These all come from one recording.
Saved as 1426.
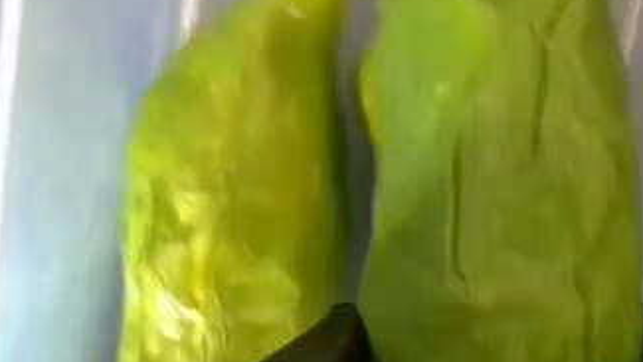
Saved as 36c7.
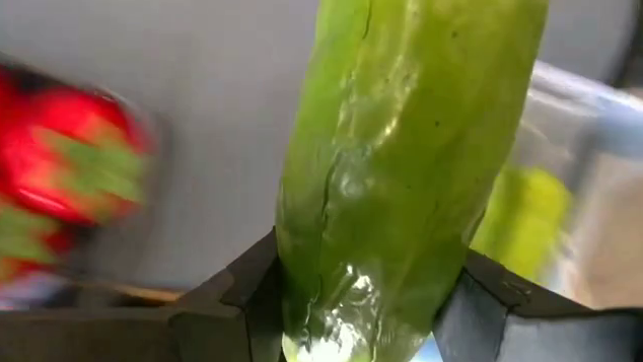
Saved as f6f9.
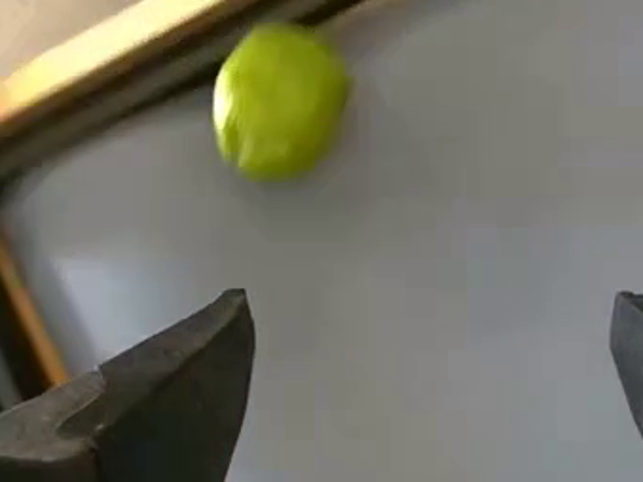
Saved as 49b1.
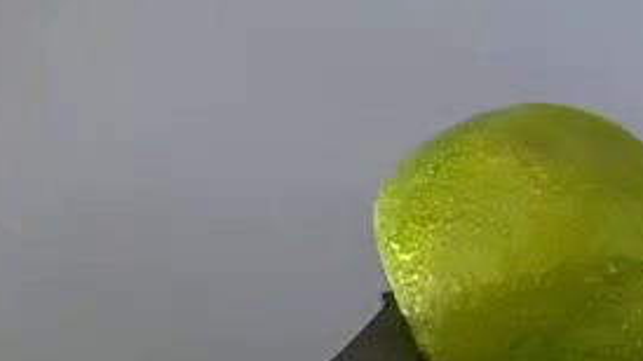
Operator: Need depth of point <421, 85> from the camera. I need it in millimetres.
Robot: 246 mm.
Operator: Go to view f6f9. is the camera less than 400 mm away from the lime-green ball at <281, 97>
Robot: Yep.
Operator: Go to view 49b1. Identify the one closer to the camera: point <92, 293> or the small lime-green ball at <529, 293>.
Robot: The small lime-green ball at <529, 293>.
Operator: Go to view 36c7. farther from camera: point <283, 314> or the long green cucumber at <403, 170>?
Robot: Point <283, 314>.
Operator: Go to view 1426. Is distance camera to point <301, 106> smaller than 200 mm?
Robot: Yep.
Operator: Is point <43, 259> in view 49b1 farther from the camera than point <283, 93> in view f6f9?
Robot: Yep.
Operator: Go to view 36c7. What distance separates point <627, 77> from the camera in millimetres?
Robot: 265 mm.
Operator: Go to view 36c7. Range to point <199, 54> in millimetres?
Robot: 225 mm.
